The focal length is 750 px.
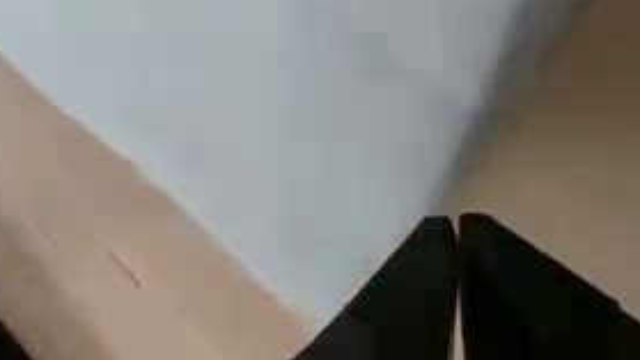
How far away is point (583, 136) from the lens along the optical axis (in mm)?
110

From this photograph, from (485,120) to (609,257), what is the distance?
0.031 m

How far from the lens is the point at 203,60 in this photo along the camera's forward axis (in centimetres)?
15.2

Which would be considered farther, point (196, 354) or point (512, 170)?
point (196, 354)

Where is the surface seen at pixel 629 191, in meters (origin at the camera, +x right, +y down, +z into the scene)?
(0.047, 0.002, 0.110)

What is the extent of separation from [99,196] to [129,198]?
0.046 ft

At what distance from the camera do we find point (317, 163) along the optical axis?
14.6 cm

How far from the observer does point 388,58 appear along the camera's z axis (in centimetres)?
12.0

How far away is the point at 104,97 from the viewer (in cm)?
18.3

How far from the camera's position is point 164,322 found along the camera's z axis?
23.3 cm

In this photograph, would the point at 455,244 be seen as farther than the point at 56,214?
No

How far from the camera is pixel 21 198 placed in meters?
0.250

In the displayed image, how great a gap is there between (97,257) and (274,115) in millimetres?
115

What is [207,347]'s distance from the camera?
22.3 cm

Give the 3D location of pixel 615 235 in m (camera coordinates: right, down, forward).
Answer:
(0.047, 0.009, 0.116)

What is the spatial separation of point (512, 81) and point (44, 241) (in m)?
0.192

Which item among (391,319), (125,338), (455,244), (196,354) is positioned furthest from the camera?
(125,338)

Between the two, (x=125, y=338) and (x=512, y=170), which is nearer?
(x=512, y=170)

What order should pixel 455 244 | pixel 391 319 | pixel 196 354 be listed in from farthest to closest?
pixel 196 354, pixel 455 244, pixel 391 319

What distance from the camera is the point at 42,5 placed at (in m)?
0.180

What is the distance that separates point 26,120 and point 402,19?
0.468ft

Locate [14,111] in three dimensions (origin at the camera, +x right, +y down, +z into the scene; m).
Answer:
(-0.086, -0.020, 0.220)

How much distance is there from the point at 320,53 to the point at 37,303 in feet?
0.665
